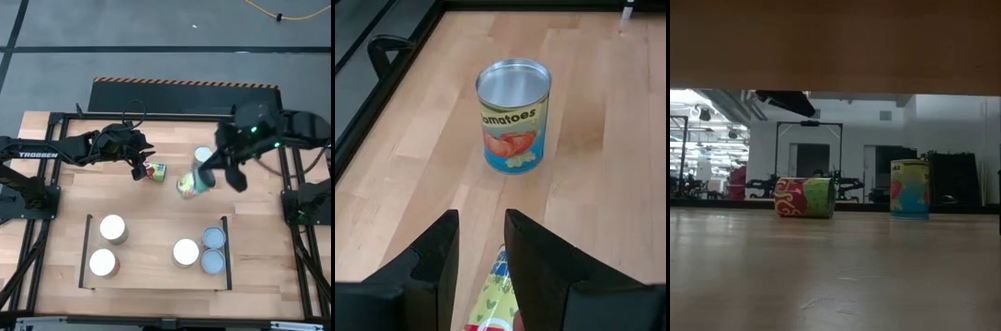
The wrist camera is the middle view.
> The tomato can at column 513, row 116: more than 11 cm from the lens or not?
yes
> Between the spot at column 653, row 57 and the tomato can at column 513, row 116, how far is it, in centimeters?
28.5
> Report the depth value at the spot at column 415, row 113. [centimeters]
40.1
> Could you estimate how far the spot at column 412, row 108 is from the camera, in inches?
16.1
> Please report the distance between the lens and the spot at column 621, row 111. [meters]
0.386
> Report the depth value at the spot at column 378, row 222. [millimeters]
306
